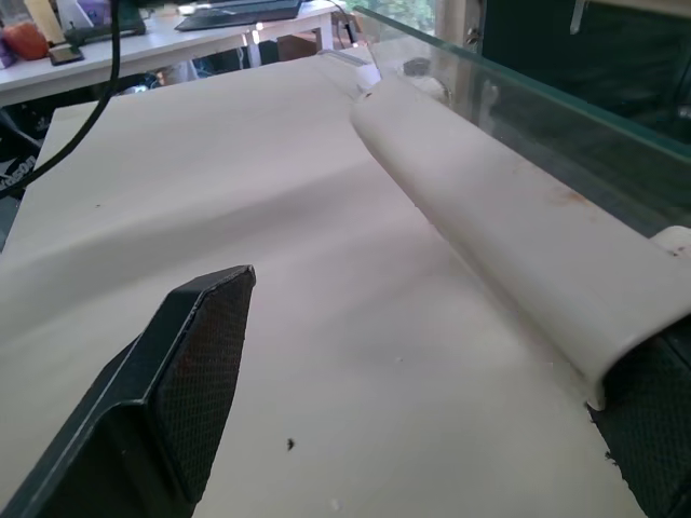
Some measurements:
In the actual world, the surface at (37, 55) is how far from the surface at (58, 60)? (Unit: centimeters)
~9 cm
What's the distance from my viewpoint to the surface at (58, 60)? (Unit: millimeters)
Looks like 942 mm.
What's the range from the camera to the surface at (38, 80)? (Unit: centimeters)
Close to 91 cm.
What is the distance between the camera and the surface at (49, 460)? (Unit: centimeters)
About 5 cm from the camera.
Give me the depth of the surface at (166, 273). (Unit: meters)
0.33 m from the camera.
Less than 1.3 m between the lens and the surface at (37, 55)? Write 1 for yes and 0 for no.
1
